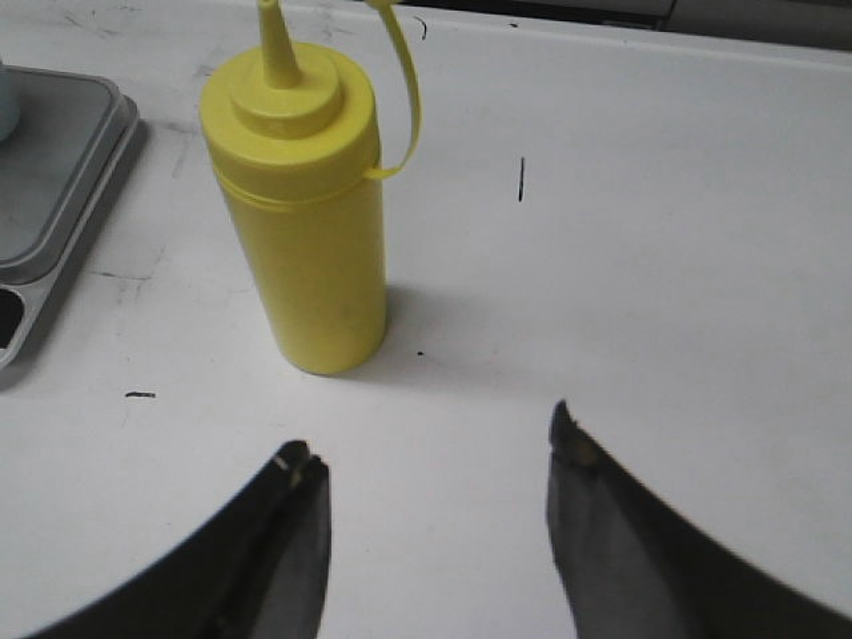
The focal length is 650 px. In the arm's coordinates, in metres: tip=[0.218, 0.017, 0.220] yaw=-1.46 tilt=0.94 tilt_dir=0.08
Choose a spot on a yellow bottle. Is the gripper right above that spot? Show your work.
Yellow bottle: pixel (310, 226)
Where the gripper would land: (425, 637)
Gap right in the picture ≈ -0.042 m
Gap up in the picture ≈ 0.119 m
Picture right, in the arm's axes = (cos(yaw), sin(yaw)) = (cos(-1.46), sin(-1.46)) = (0.111, -0.994)
Picture up, in the arm's axes = (-sin(yaw), cos(yaw)) = (0.994, 0.111)
Move = gap right * picture right + gap up * picture up = -0.042 * (0.111, -0.994) + 0.119 * (0.994, 0.111) = (0.114, 0.055) m
New position = tip + move = (0.218, 0.017) + (0.114, 0.055) = (0.332, 0.072) m
Length of the move = sqrt(0.114^2 + 0.055^2) = 0.127 m
Lined up (within 0.02 m)? 0.127 >= 0.02, so no
